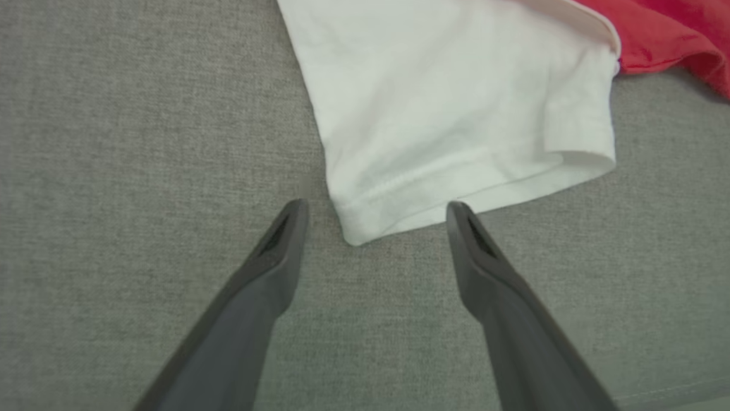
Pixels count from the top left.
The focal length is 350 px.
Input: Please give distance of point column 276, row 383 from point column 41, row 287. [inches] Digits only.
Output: 3.2
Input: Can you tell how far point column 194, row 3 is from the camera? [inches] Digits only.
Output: 5.0
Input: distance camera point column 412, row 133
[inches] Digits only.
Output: 4.9
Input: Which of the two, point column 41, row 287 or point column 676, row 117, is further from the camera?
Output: point column 676, row 117
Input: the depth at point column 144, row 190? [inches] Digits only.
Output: 4.6
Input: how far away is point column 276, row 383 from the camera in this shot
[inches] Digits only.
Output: 4.8
